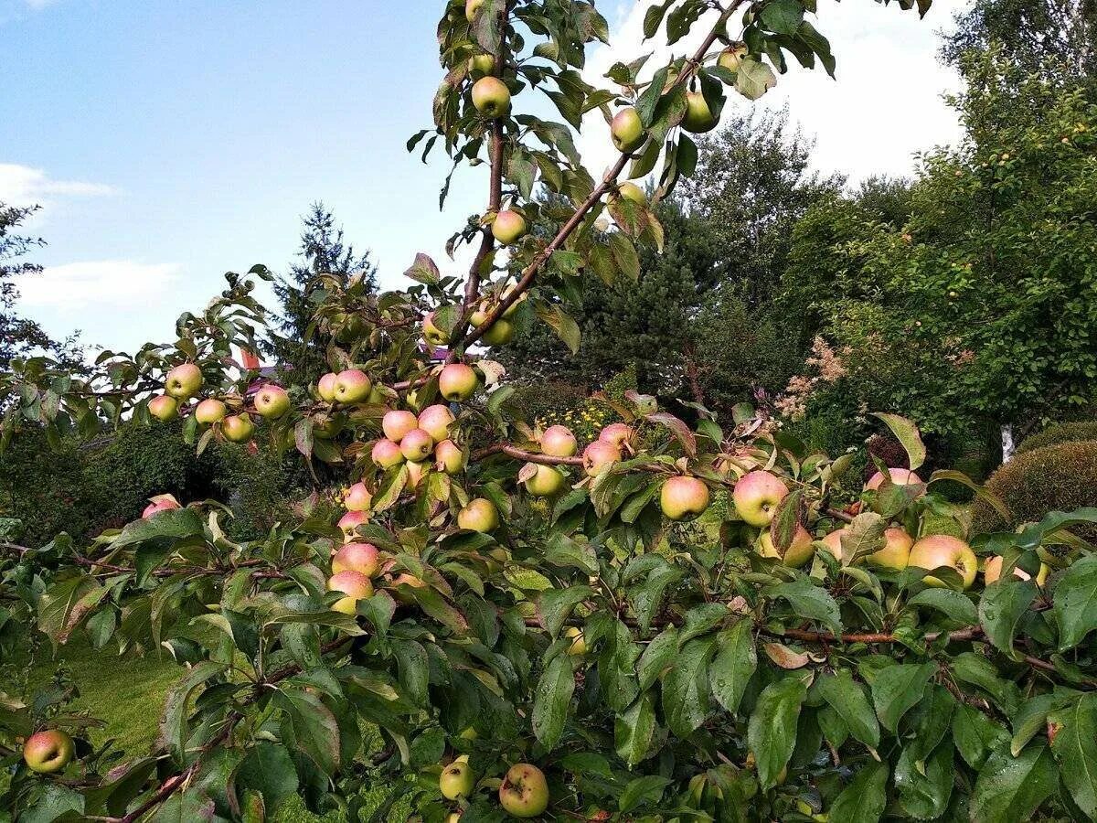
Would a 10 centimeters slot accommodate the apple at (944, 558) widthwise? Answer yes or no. Yes.
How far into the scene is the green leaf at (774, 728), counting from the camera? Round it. Approximately 72 centimeters.
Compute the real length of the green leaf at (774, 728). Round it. Approximately 9 centimeters.
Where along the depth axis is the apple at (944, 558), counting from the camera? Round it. Approximately 83 centimeters.
